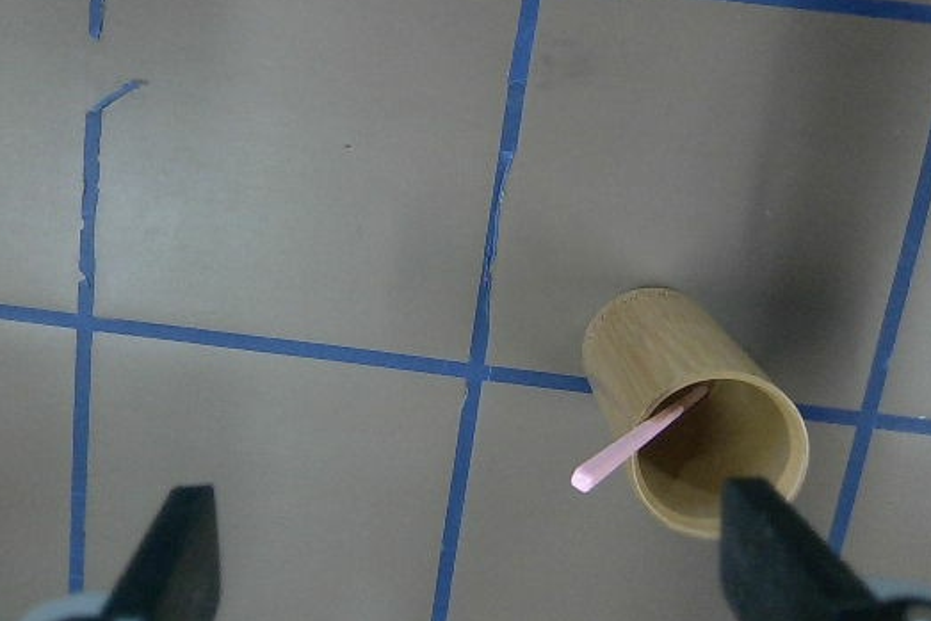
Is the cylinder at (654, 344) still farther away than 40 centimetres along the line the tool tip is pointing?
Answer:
no
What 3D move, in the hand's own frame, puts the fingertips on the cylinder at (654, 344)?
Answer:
right by 11.3 centimetres, down by 4.1 centimetres and forward by 25.0 centimetres
